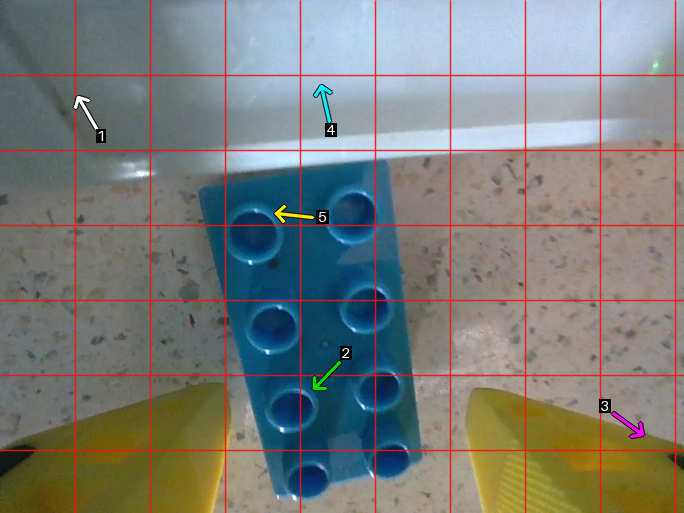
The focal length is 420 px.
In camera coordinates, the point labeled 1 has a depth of 7.6 centimeters.
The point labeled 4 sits 8.2 centimeters from the camera.
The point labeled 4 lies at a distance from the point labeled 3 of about 8.4 centimeters.
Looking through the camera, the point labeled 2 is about 7.5 centimeters away.
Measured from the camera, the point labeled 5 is 6.5 centimeters away.
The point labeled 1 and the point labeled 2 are 6.9 centimeters apart.
